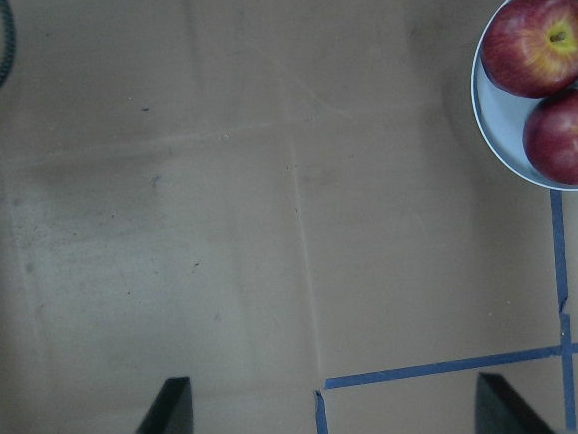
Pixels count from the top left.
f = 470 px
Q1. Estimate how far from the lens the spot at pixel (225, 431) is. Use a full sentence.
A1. Relative to the camera, the spot at pixel (225, 431) sits at a depth of 43.8 centimeters.

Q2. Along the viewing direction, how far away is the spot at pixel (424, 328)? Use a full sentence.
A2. Measured from the camera, the spot at pixel (424, 328) is 42.9 centimeters away.

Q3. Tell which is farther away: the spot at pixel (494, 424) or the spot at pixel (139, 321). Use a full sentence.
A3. Between the spot at pixel (494, 424) and the spot at pixel (139, 321), the more distant from the lens is the spot at pixel (139, 321).

